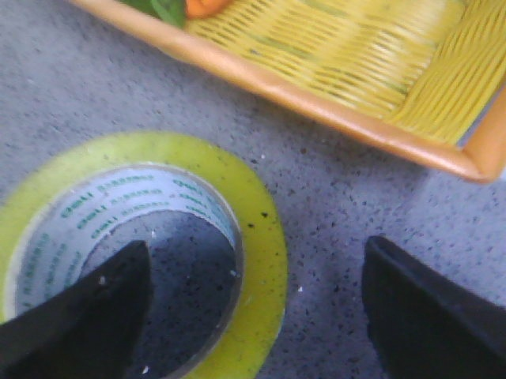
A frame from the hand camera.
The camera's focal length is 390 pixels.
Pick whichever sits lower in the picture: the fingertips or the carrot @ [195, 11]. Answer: The fingertips.
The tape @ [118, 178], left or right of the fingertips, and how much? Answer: Left: 5.3 centimeters.
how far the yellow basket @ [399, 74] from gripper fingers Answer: Approx. 14.9 centimeters.
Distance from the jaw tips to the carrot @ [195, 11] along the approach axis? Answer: Approx. 15.2 centimeters.
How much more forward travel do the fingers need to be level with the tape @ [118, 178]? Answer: Approx. 5.0 centimeters.
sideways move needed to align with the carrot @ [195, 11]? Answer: Left: 3.1 centimeters.
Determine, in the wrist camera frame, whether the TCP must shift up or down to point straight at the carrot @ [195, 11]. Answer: Up.
